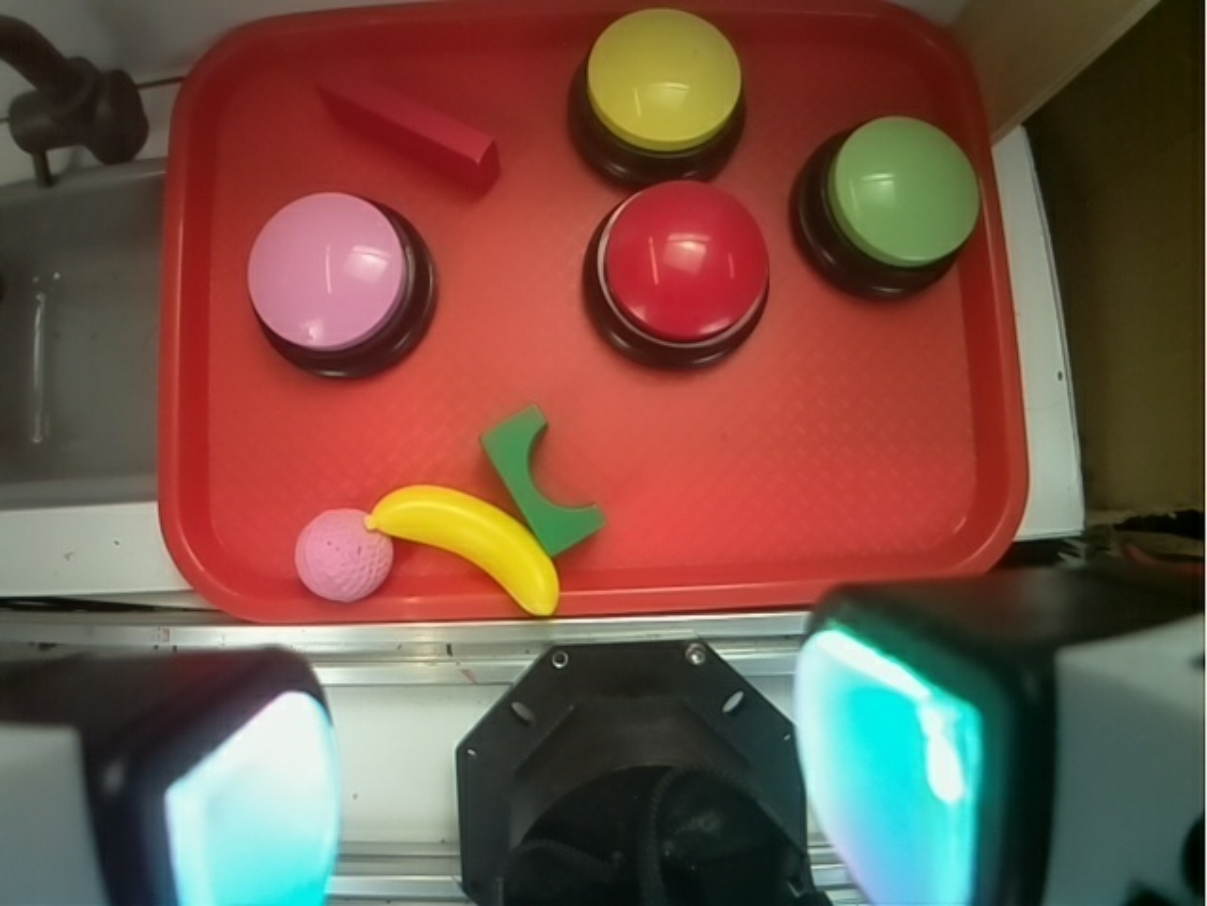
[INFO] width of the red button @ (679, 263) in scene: 3.0 in
